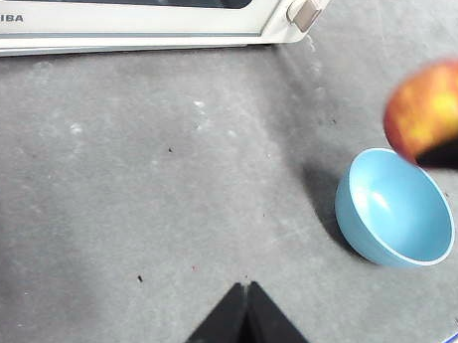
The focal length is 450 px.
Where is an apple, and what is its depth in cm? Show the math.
Location: (450, 97)
Opposite edges: (421, 70), (454, 137)
Size in the image = √((454 - 421)² + (137 - 70)²) = 75 px
Real size ≈ 5.1 cm
Depth = focal length × real size / size in the image = 450 × 5.1 / 75 = 30.6 cm
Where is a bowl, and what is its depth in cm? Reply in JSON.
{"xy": [394, 219], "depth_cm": 48.0}
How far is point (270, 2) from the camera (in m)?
0.466
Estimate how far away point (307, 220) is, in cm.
44.1
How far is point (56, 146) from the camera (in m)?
0.363
